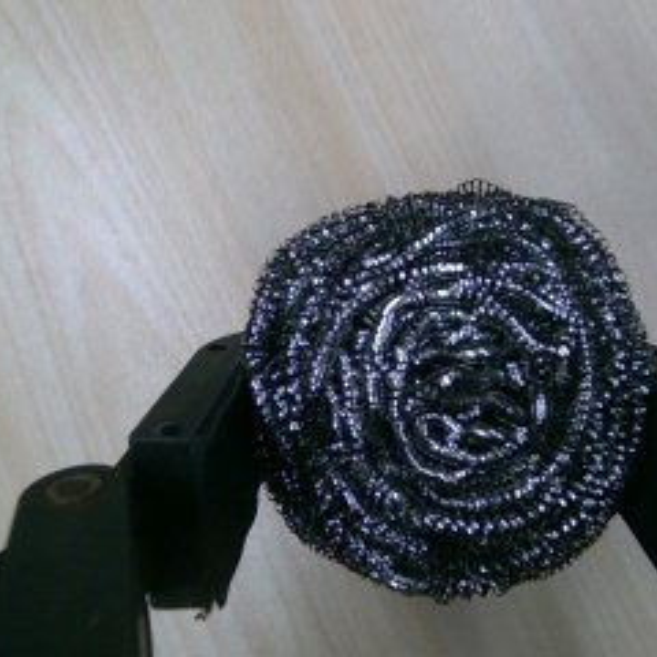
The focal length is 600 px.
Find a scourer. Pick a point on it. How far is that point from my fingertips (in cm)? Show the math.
Where the fingertips would meet: pixel (418, 362), depth ≈ 11.2 cm
Scourer: pixel (447, 351), depth ≈ 6.4 cm
Forward = object depth − fingertip depth = 6.4 − 11.2 = -4.8 cm
Right of the fingertips ≈ -0.1 cm
Down from the fingertips ≈ -0.4 cm
Distance = √(forward² + right² + down²) = √((-4.8)² + (-0.1)² + (-0.4)²) = 4.8 cm
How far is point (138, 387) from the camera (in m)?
0.137
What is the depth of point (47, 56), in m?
0.139
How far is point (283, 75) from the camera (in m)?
0.137
